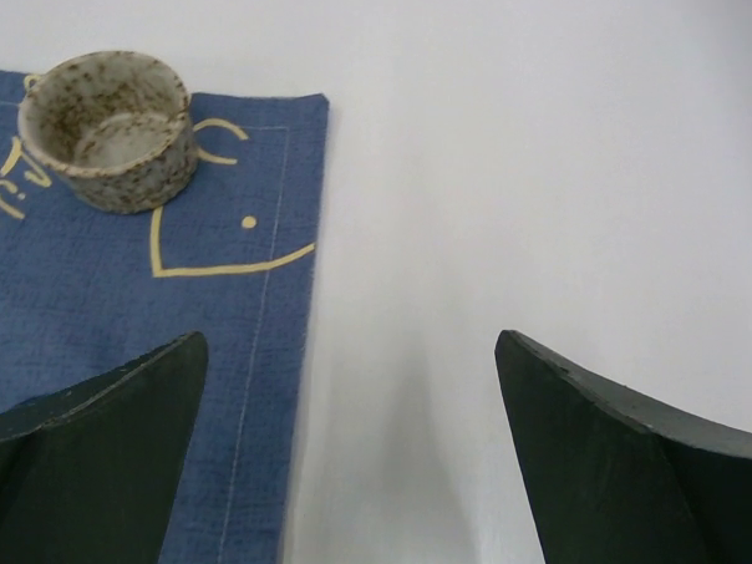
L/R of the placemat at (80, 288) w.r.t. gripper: Left.
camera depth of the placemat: 22.0 cm.
